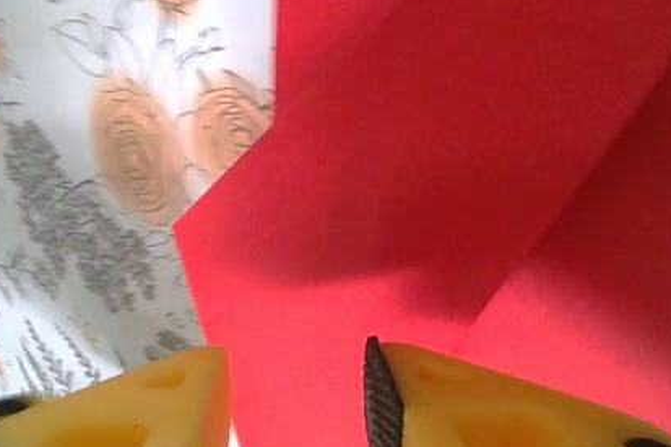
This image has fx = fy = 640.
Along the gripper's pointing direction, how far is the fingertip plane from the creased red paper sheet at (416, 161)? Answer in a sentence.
The approach depth from the fingertips to the creased red paper sheet at (416, 161) is about 0.017m.
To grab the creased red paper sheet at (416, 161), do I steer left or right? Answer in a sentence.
From the hand's current position, the creased red paper sheet at (416, 161) is to the right.
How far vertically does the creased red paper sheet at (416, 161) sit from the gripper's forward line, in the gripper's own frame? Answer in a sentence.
The gripper's vertical error to the creased red paper sheet at (416, 161), expressed in its own frame, is 0.026m up.
